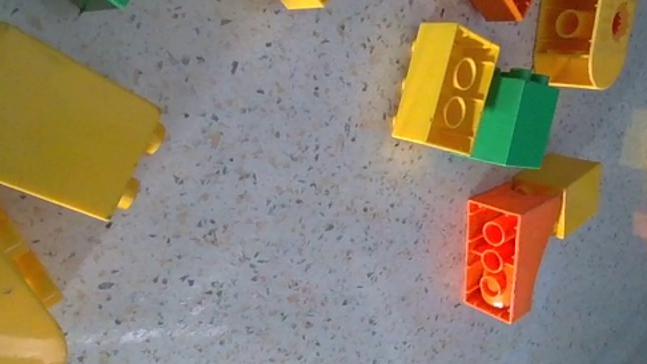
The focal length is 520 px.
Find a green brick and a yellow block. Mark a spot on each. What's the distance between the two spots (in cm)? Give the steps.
Green brick: at (513, 131), depth ≈ 22.7 cm
Yellow block: at (31, 122), depth ≈ 11.2 cm
Offset across the image ≈ 14.7 cm
Depth offset = 22.7 - 11.2 = 11.5 cm
Distance = √(offset across the image² + depth offset²) = √(14.7² + 11.5²) = 18.7 cm
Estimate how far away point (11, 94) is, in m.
0.108
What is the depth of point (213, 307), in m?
0.193
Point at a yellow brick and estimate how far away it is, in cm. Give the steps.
Position in the image: (451, 68)
Opposite edges: (431, 145), (462, 26)
Span in pixels = √((462 - 431)² + (145 - 26)²) = 123 px
Actual span ≈ 4.7 cm
Distance from the camera = focal length × actual span / span in pixels = 520 × 4.7 / 123 = 19.9 cm
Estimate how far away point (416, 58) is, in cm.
21.2
